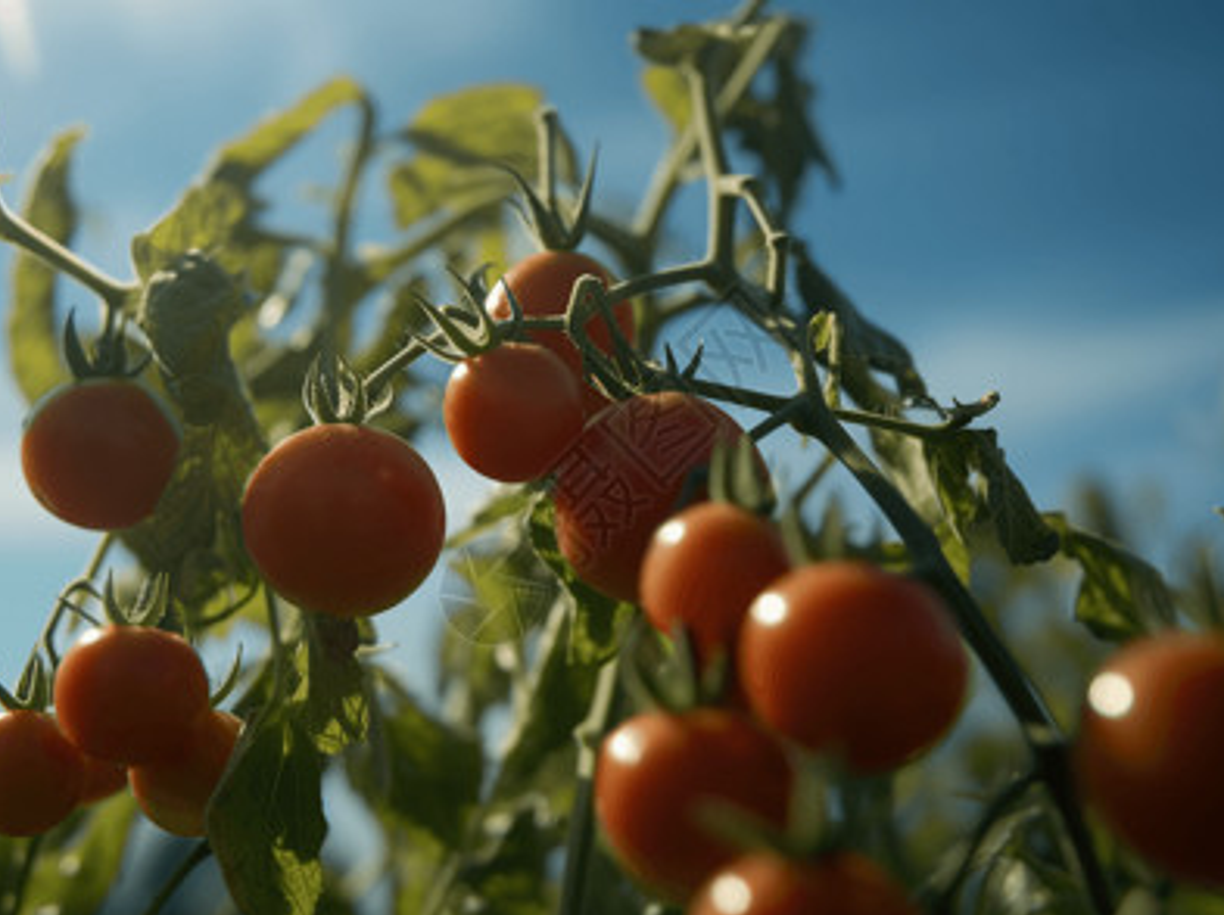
Q1. Estimate the camera's range to the green leaf at 38,275.
A1. 34.3 centimetres

Q2. What's the distance to the green stem at 60,256 from the camera position?
A2. 27.7 centimetres

Q3. Estimate how far from the lens the tomato at 1216,760 is.
A3. 16.3 centimetres

